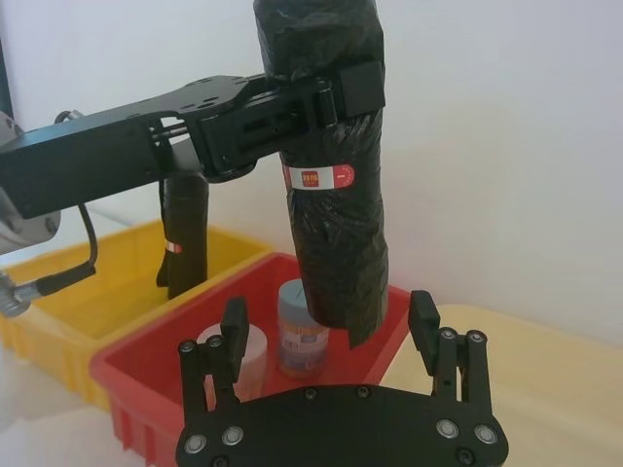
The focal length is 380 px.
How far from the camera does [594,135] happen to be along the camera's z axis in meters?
0.308

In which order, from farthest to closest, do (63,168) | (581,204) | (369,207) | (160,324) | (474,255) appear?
(474,255) > (581,204) > (160,324) > (369,207) > (63,168)

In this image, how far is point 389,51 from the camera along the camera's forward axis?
36.4 centimetres

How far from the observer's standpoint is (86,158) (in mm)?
136

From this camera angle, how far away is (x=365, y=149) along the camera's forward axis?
153mm

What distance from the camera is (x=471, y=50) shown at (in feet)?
1.077

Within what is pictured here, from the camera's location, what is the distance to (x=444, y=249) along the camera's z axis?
1.308 feet

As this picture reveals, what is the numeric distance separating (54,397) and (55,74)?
57.3 cm

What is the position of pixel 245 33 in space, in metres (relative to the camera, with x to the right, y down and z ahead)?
(-0.077, -0.229, 0.436)

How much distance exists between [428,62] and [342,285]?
26.5cm

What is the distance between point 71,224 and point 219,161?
2.058 feet

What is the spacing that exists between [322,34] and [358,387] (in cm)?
11.4

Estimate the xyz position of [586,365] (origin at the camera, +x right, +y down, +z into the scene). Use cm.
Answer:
(23.7, 11.5, 32.8)

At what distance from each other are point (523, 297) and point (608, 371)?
0.286 feet

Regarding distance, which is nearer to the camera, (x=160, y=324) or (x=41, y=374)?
(x=160, y=324)

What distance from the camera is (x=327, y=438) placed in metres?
0.102

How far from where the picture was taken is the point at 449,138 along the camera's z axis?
0.363 metres

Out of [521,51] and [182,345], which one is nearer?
[182,345]

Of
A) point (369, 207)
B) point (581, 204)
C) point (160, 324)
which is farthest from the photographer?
point (581, 204)

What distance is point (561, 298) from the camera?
35.6 cm

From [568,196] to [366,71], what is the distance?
0.284 metres

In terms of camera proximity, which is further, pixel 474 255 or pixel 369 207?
pixel 474 255

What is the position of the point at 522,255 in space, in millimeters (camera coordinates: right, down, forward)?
(200, 21, 363)
